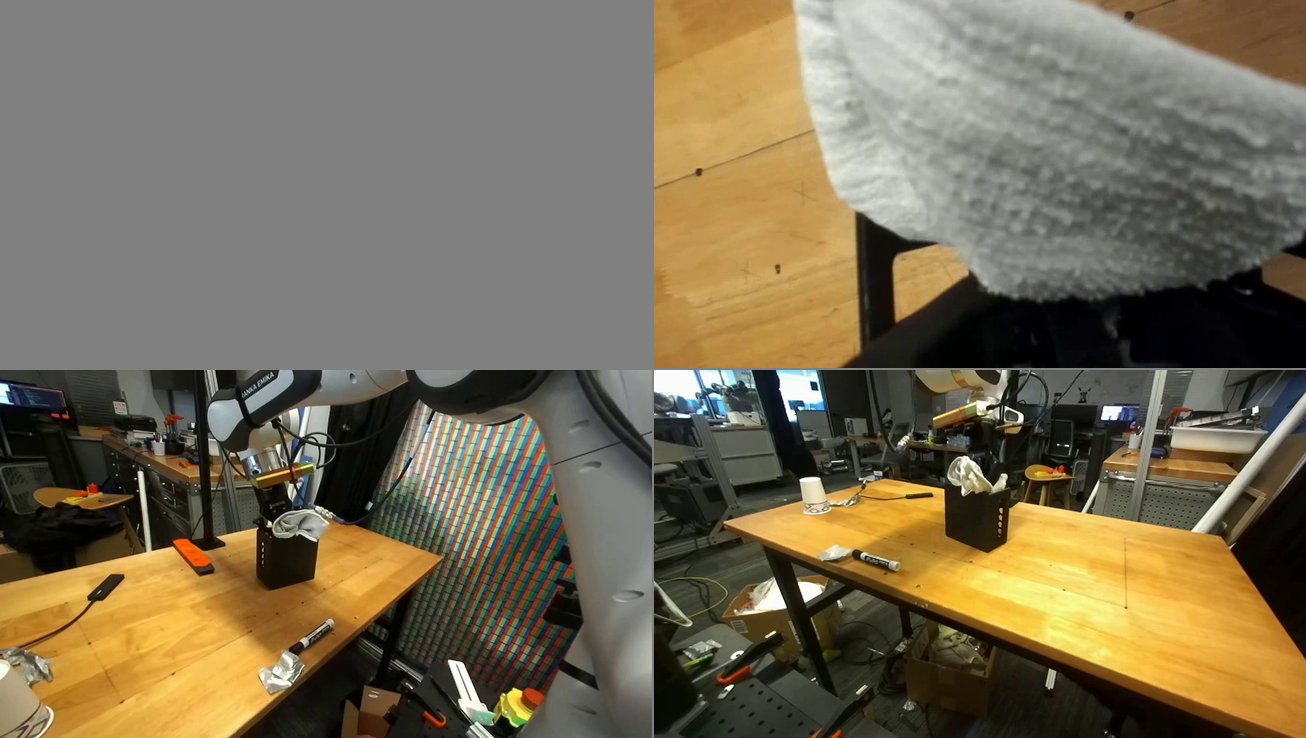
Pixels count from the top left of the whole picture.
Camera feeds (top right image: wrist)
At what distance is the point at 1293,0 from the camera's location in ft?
0.759

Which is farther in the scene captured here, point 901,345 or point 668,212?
point 668,212

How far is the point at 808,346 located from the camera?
297mm

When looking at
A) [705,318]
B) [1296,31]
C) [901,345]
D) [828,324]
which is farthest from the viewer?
[705,318]

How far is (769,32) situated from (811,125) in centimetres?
6.9

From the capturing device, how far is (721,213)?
1.047ft

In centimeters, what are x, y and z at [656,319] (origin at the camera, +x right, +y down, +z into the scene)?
(-21.7, 9.1, 33.0)

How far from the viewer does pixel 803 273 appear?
11.83 inches

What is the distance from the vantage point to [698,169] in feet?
1.069

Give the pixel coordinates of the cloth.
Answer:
[1066,128]

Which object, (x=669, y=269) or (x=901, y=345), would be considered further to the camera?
(x=669, y=269)

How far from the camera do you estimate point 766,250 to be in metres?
0.308

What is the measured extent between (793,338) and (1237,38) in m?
0.303

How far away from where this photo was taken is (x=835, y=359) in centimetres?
29.2

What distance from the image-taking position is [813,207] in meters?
0.300

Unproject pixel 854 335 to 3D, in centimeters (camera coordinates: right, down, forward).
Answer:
(-7.5, 9.1, 28.9)

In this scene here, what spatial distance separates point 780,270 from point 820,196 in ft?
0.176

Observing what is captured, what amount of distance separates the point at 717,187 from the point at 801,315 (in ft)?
0.333
